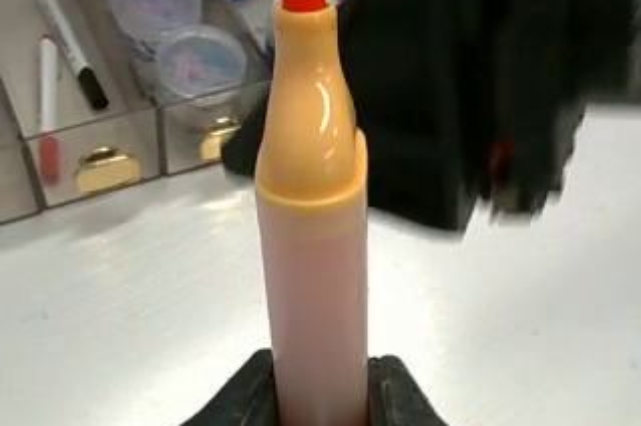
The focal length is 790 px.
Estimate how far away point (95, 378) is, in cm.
43.9
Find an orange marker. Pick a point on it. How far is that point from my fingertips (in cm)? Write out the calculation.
Where the fingertips would meet: pixel (328, 368), depth ≈ 14.9 cm
Orange marker: pixel (310, 169), depth ≈ 9.3 cm
Forward = object depth - fingertip depth = 9.3 - 14.9 = -5.6 cm
Right of the fingertips ≈ 0.0 cm
Down from the fingertips ≈ -2.9 cm
Total distance = √(forward² + right² + down²) = √((-5.6)² + 0.0² + (-2.9)²) = 6.3 cm
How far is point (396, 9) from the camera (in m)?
0.177
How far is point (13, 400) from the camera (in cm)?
42.6
